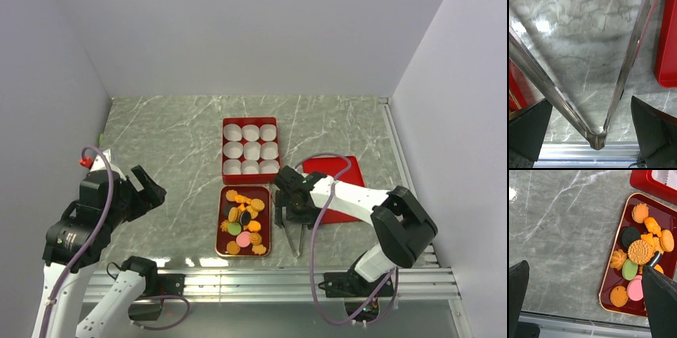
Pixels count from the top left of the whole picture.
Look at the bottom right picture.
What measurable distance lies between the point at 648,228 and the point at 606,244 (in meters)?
0.090

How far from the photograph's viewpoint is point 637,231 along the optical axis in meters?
0.436

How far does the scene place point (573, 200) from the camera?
0.393 m

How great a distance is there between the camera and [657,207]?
0.461 meters

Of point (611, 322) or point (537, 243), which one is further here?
point (611, 322)

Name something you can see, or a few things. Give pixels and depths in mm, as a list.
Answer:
- cookies [641,251]: 413 mm

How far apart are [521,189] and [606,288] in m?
0.241

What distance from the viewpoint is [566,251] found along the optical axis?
1.305 ft

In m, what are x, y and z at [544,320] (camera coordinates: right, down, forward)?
(-0.087, 0.119, 0.394)

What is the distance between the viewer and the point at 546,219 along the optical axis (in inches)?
14.83

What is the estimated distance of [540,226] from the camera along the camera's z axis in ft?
1.229

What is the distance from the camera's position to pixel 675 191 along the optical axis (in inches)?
16.32

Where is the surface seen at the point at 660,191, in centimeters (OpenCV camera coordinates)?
(13.6, -12.5, 43.2)

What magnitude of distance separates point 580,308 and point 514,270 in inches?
12.25

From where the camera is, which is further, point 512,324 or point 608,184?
point 608,184

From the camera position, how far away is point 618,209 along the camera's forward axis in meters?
0.433

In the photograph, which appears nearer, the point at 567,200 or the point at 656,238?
the point at 567,200

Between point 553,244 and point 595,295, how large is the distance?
0.433ft
